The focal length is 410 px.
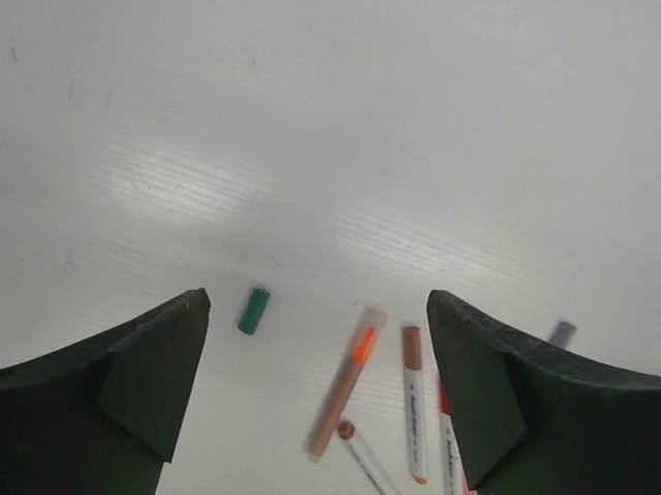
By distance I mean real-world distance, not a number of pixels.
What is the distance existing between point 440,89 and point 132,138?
0.211m

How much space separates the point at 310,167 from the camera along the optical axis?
0.275 meters

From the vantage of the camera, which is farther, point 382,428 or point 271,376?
point 382,428

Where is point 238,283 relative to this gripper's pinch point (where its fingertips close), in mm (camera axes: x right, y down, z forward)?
(-58, 4, 122)

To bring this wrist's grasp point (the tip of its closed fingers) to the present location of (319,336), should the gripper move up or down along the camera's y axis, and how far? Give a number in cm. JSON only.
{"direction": "down", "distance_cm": 4.3}

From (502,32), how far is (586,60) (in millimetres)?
76

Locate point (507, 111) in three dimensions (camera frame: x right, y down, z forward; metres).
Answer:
(0.131, -0.107, 0.302)

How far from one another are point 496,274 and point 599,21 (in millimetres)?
215

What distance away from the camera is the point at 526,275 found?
318 millimetres

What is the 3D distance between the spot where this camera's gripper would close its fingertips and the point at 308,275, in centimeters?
13.2

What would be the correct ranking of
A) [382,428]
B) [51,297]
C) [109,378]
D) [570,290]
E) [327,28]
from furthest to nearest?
[570,290], [382,428], [327,28], [51,297], [109,378]

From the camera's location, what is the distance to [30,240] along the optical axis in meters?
0.243

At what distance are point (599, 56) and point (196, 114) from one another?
310mm

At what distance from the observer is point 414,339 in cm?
29.5

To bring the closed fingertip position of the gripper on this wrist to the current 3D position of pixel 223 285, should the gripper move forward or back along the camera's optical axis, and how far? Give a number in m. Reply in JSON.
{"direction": "forward", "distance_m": 0.120}

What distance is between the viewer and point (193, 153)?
0.847ft

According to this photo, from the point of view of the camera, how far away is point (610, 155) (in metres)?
0.325

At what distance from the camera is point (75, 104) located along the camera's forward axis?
242mm

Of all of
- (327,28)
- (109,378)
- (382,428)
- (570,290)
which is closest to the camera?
(109,378)

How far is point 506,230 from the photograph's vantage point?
31.1cm

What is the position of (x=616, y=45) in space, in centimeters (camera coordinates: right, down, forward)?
(22.4, -16.5, 31.8)

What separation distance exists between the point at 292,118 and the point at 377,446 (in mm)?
246

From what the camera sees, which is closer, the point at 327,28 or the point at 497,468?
the point at 497,468

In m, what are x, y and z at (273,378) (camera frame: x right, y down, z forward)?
(-0.042, 0.088, 0.282)

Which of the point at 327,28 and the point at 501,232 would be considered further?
the point at 501,232

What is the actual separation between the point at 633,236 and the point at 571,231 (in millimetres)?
63

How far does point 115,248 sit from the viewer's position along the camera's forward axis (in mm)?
253
